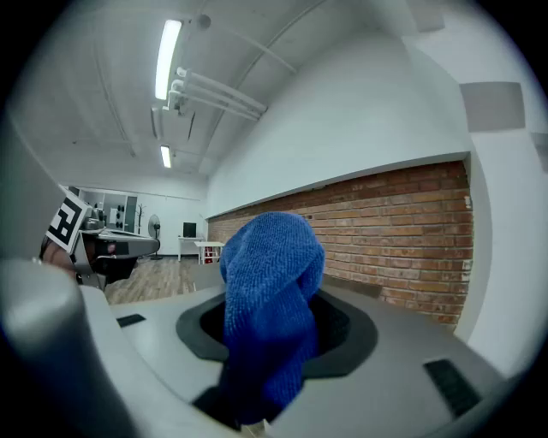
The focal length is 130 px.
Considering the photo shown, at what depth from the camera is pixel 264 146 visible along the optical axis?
1443 mm

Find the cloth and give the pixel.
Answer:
[270,290]

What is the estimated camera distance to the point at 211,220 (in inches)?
154.55

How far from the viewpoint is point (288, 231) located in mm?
80

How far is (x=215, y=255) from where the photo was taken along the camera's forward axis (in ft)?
8.189

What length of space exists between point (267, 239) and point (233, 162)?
8.613 feet

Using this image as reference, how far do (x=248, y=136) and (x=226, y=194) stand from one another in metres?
1.143

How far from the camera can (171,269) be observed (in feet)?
8.488

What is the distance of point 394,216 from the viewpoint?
0.576 metres

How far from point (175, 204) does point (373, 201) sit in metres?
5.097

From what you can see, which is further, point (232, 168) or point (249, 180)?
point (232, 168)

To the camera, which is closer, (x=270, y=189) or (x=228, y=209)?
(x=270, y=189)

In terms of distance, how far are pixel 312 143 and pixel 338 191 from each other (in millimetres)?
423

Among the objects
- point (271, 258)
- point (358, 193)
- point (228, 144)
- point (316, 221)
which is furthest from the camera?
point (228, 144)

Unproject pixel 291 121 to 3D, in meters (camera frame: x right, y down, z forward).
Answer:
(0.140, -0.965, 1.090)

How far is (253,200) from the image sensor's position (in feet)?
5.027

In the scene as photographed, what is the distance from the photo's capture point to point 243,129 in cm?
211.1

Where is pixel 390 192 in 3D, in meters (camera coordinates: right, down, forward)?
(0.648, -0.161, 0.598)
